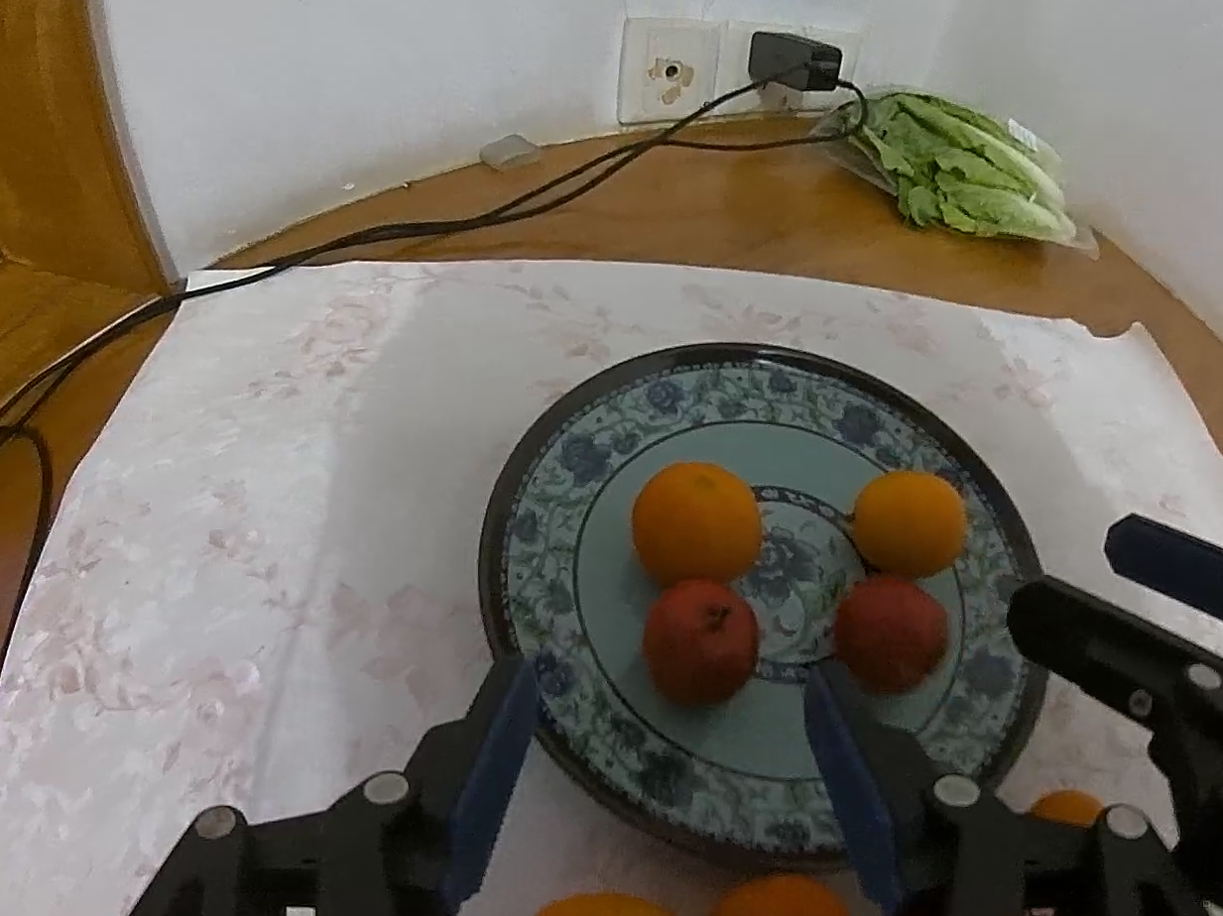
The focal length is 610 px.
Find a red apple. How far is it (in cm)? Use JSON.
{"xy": [699, 640], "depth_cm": 13.6}
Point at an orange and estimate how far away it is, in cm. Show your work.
Location: (693, 515)
Edges: (632, 527), (760, 518)
Apparent size = sqrt((760 - 632)**2 + (527 - 518)**2) = 128 px
Actual size ~ 3.4 cm
Distance from the camera = focal length * actual size / apparent size = 610 * 3.4 / 128 = 16.2 cm
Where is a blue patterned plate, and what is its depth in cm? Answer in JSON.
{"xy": [727, 783], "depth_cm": 14.0}
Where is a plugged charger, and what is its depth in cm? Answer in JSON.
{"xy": [798, 62], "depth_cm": 36.0}
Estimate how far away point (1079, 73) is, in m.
0.383
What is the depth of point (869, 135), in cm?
35.1
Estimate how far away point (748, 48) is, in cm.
38.6
